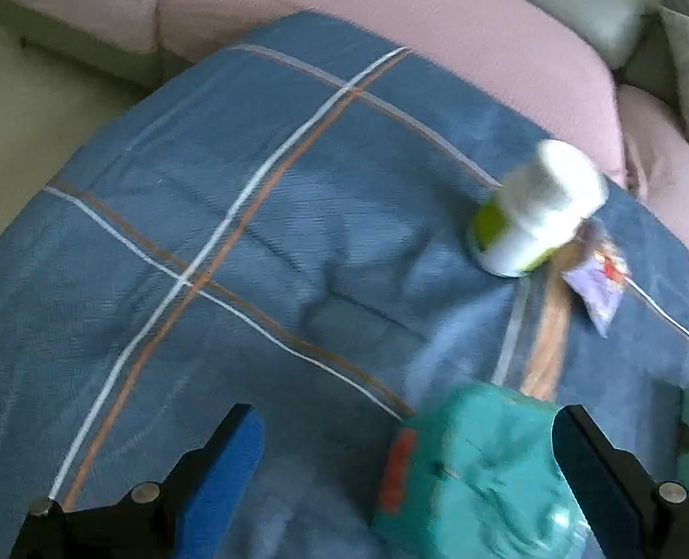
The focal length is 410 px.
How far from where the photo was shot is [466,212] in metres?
0.297

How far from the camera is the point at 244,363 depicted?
0.686 ft

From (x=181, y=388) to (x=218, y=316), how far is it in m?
0.045

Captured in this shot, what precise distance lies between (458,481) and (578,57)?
0.780 meters

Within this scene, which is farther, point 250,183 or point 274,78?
point 274,78

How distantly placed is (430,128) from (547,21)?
60.8cm

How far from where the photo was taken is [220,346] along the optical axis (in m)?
0.210

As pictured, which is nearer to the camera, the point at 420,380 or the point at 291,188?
the point at 420,380

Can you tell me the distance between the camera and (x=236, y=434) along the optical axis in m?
0.097

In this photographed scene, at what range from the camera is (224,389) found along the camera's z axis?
199 millimetres

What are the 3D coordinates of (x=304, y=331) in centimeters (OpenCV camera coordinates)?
(-2.3, 2.9, 22.7)

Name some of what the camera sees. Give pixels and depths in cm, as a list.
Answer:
- teal toy box (474, 501): 12.6 cm

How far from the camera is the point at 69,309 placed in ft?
0.629

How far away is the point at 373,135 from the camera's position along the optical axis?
0.304 m

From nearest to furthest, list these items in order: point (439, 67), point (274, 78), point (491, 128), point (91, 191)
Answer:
point (91, 191), point (274, 78), point (491, 128), point (439, 67)

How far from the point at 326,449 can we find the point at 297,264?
10.9 cm

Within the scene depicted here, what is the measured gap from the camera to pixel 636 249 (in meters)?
0.334

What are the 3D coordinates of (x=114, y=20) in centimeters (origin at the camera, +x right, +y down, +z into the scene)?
(-44.4, -47.6, 54.9)
